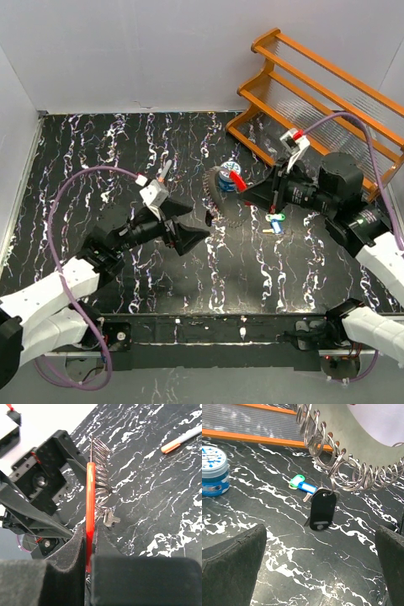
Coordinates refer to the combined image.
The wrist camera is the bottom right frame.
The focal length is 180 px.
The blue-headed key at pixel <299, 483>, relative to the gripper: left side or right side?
Left.
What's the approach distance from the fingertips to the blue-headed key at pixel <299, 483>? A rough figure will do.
9 in.
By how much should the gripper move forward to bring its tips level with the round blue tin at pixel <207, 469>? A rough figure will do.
6 in.
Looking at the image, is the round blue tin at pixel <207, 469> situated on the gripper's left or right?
Left.
